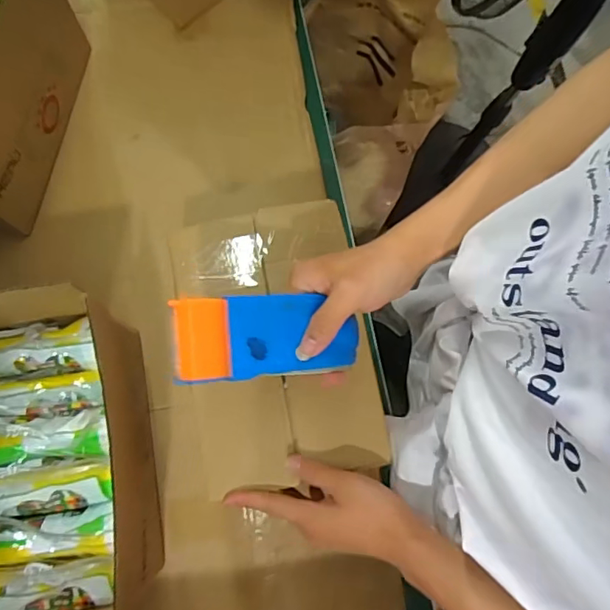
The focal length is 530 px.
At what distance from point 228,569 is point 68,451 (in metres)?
0.219

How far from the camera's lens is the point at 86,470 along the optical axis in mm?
463

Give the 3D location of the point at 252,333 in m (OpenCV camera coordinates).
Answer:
(-0.037, 0.021, 0.372)

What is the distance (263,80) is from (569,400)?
22.50 inches

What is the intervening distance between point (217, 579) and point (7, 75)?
573 millimetres

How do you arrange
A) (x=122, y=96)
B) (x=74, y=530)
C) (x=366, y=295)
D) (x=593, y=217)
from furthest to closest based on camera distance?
(x=122, y=96) > (x=74, y=530) > (x=366, y=295) > (x=593, y=217)

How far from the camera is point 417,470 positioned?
0.480 metres

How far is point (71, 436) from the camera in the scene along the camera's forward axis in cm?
48.8

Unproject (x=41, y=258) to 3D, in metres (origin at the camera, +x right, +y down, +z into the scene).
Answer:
(-0.306, -0.053, 0.610)

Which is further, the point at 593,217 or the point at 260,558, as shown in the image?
the point at 260,558

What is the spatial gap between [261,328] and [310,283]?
0.055 metres

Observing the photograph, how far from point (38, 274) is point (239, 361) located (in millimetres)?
362

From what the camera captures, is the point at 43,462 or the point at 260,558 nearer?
the point at 43,462

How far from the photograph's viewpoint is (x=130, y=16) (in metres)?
0.696

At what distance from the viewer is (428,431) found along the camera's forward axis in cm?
44.1

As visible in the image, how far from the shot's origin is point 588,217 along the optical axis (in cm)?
26.9

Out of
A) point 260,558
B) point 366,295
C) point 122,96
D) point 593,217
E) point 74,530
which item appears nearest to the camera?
point 593,217

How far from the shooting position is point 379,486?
0.451 m

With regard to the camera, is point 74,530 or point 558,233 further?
point 74,530

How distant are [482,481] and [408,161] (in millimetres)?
699

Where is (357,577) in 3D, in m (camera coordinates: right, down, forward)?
(0.057, 0.302, 0.587)

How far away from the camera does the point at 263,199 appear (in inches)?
26.28

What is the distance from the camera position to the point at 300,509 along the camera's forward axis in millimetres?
456
